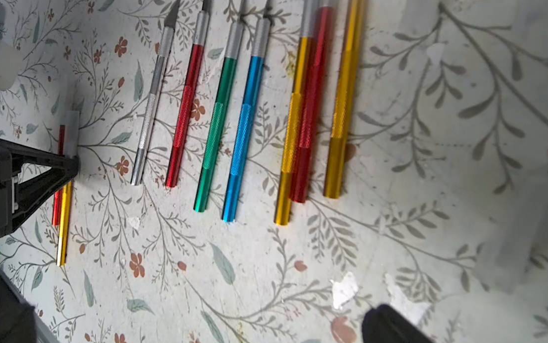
Question: Estimate the real-world distance between the spot at pixel (349, 156) and the spot at pixel (427, 211).
Answer: ~3.8 cm

Question: Distance of the spot at pixel (81, 130) from the lens?
Answer: ~28.7 cm

Question: What's the camera depth reading for the spot at pixel (526, 325)?
Answer: ~14.9 cm

Question: Between the spot at pixel (532, 300) and the spot at pixel (317, 258), which is nearer the lens?
Answer: the spot at pixel (532, 300)

Question: Could you estimate how far the spot at pixel (427, 211) is from the camera?
Answer: ~16.1 cm

